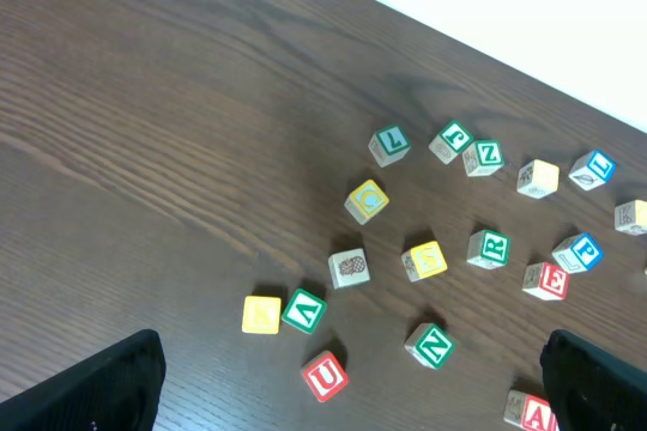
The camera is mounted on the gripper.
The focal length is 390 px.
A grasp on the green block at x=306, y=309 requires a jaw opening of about one inch.
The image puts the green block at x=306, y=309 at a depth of thirteen inches.
